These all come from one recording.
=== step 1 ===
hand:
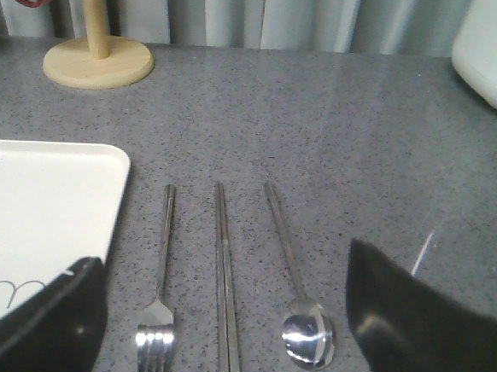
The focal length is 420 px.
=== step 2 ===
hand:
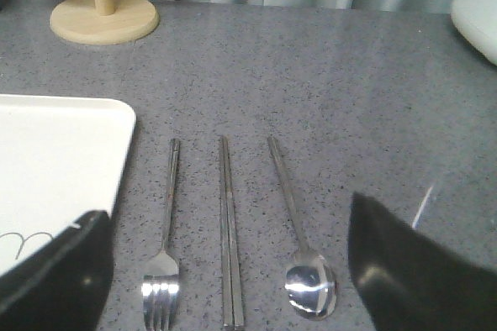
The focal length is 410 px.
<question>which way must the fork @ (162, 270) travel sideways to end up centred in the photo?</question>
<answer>right</answer>
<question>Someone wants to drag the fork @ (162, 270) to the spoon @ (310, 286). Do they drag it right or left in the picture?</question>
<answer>right</answer>
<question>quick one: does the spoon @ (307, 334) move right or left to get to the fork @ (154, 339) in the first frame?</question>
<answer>left</answer>
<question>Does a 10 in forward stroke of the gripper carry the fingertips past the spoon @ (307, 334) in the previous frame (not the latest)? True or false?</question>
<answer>true</answer>
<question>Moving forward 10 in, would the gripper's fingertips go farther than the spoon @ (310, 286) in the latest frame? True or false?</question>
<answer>true</answer>
